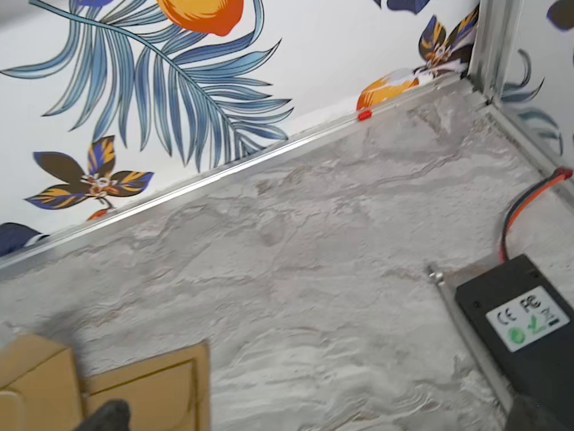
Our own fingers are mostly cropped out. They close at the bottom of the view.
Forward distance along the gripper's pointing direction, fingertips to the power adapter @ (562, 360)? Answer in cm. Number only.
13.7
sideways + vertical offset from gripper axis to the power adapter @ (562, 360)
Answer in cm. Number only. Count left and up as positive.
-17.1, -12.9
